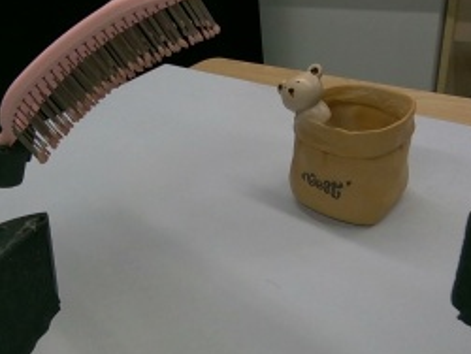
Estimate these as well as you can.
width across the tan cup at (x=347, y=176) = 74 mm
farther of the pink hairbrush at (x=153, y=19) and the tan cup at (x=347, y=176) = The tan cup
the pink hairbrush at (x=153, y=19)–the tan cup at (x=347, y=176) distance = 155 mm
